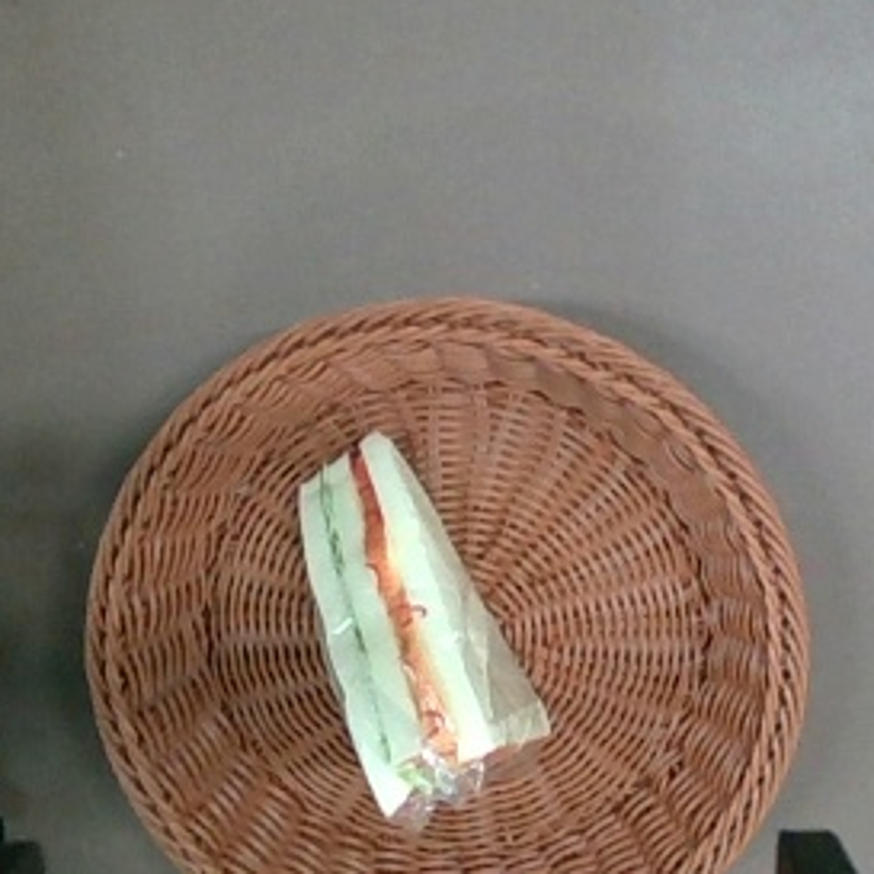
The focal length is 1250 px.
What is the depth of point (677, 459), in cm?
50.4
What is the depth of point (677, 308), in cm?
53.2
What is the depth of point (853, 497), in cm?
54.7
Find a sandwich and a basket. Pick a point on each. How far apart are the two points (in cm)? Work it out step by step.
Sandwich: pixel (417, 629), depth ≈ 46.2 cm
Basket: pixel (635, 616), depth ≈ 54.4 cm
Offset in the image plane ≈ 8.5 cm
Depth offset = 54.4 - 46.2 = 8.2 cm
Distance = √(offset in the image plane² + depth offset²) = √(8.5² + 8.2²) = 11.8 cm
